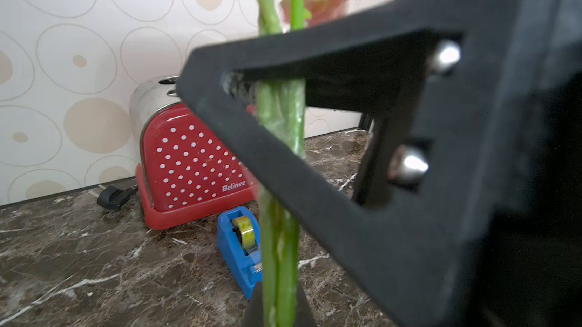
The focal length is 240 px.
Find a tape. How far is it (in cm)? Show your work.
Location: (244, 230)
Endpoints: (238, 217), (252, 247)
Apparent span = sqrt((252 - 238)^2 + (247 - 217)^2) = 33 px
Real span: about 4.5 cm
Depth = focal length * real span / apparent span = 240 * 4.5 / 33 = 32.7 cm
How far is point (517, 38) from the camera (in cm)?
3.9
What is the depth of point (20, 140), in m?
0.40
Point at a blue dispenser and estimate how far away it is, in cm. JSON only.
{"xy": [233, 264], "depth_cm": 32.8}
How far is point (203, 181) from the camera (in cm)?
37.6
